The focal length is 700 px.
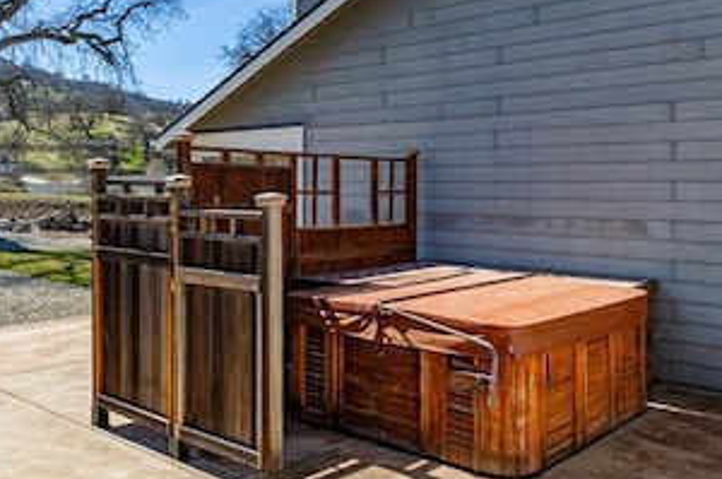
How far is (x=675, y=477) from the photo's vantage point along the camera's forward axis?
12.4ft

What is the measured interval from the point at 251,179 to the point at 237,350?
7.47ft

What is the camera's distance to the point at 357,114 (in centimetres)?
730

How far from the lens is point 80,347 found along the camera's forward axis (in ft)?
22.0

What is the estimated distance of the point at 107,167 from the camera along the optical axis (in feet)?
14.5

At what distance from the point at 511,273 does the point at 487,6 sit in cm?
239

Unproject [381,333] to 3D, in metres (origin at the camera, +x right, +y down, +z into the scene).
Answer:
(0.12, 0.53, 4.17)

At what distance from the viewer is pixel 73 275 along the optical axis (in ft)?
38.8

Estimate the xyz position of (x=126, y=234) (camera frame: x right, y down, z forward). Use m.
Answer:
(-1.46, -0.05, 4.37)

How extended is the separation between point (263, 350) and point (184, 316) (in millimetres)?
701

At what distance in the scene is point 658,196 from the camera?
210 inches

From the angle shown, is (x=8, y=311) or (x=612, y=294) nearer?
(x=612, y=294)

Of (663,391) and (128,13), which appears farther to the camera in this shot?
(128,13)

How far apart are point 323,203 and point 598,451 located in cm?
417

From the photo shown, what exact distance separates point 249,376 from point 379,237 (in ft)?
9.79

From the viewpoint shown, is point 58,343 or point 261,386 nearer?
point 261,386

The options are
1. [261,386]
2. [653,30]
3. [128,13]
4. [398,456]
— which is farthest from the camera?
[128,13]

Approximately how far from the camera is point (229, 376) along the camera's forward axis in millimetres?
3717

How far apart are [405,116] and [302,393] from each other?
317cm

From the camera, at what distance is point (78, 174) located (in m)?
35.1

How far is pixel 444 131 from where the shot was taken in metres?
6.61

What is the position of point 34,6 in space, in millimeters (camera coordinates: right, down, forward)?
(-8524, -6135, 17844)

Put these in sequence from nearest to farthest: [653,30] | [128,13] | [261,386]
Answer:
[261,386], [653,30], [128,13]
